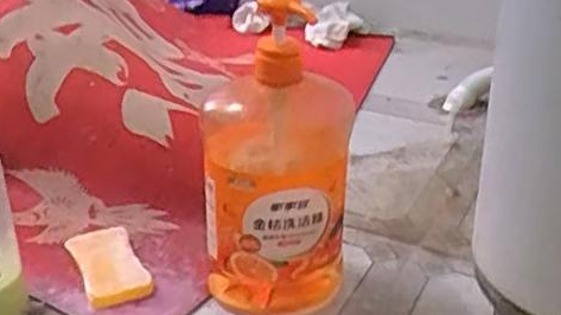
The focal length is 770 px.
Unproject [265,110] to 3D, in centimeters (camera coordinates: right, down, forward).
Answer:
(-1.2, -3.7, 60.6)

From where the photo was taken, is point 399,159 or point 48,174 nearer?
point 48,174

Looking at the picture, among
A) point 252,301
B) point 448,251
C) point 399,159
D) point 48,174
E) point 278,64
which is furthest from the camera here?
point 399,159

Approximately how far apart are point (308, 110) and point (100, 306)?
0.805 ft

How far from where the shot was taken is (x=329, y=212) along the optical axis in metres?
0.616

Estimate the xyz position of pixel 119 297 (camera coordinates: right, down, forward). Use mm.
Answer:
(-138, 121, 656)

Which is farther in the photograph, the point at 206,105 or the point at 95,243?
the point at 95,243

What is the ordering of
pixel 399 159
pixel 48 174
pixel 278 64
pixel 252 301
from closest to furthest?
pixel 278 64 → pixel 252 301 → pixel 48 174 → pixel 399 159

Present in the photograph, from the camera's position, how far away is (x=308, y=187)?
1.989 ft

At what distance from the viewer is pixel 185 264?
2.300 ft

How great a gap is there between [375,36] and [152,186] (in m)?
0.581

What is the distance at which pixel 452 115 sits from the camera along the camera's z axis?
955 mm

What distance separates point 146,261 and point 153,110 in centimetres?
18.1

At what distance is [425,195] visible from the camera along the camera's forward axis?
2.699 feet

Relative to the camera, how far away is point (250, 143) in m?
0.653

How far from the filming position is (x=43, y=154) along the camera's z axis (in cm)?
81.7

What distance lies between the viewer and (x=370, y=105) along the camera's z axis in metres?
1.074

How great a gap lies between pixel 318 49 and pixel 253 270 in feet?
2.035

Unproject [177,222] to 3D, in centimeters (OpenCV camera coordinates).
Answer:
(-10.2, 6.4, 75.4)

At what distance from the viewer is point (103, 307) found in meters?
0.654

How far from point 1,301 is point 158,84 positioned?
0.304 m

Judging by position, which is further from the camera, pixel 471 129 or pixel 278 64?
pixel 471 129
